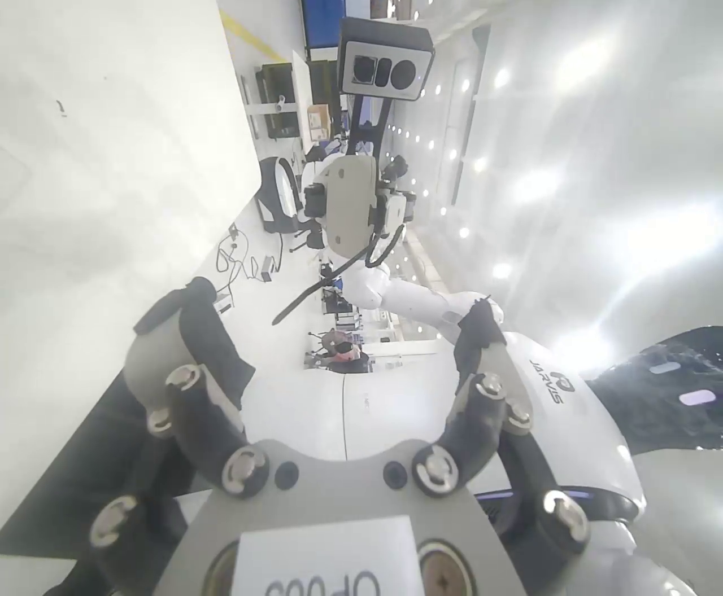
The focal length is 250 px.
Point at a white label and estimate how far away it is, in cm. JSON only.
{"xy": [370, 557], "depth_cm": 4.6}
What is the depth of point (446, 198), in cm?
549.9
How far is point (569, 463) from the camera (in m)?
0.332
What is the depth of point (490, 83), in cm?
432.3
